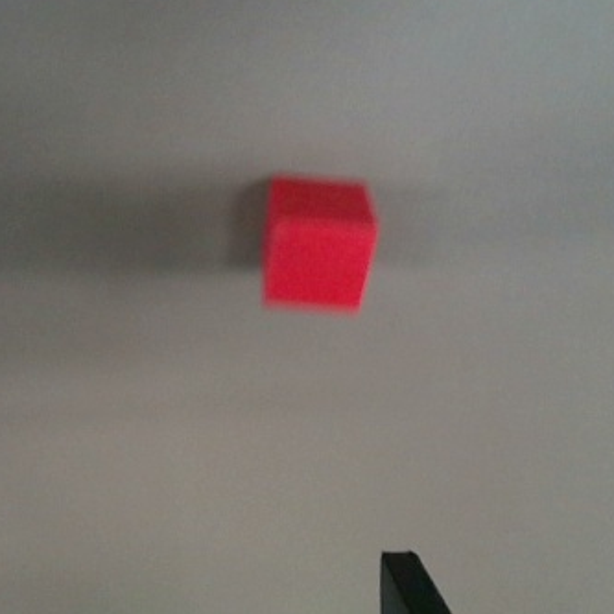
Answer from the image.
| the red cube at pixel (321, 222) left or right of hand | Right. |
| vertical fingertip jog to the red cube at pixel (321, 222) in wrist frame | 0.079 m up. |
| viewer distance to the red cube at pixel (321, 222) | 0.234 m. |
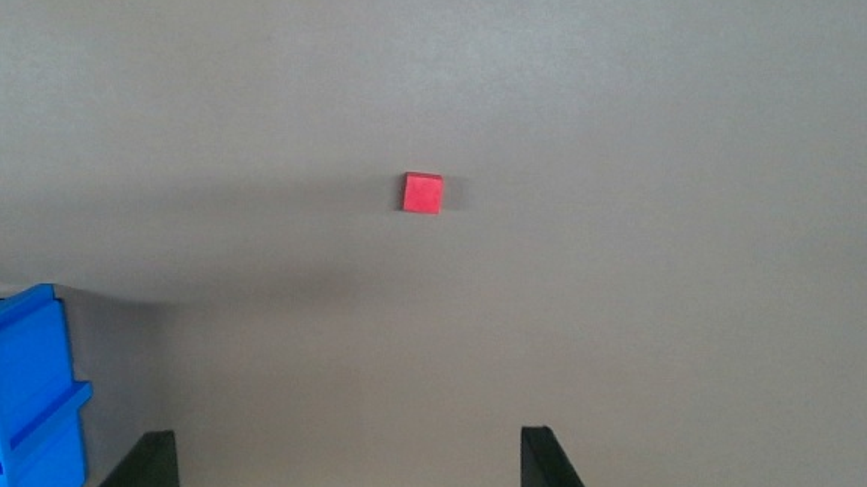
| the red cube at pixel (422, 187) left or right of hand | Right. |
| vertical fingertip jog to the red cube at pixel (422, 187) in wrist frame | 0.050 m up. |
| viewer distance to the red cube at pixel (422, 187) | 0.572 m. |
